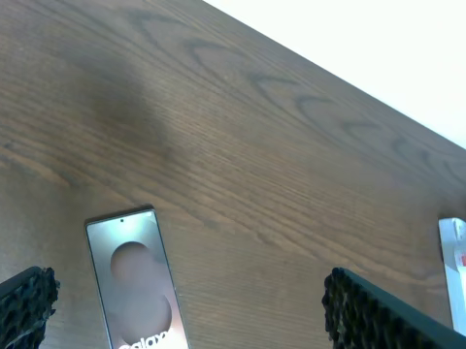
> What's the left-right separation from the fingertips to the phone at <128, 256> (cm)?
Around 6.4cm left.
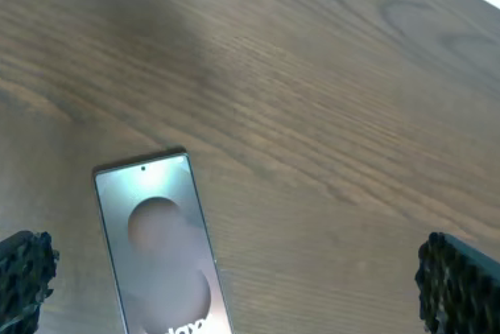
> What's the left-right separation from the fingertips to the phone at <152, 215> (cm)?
Around 6.4cm left.
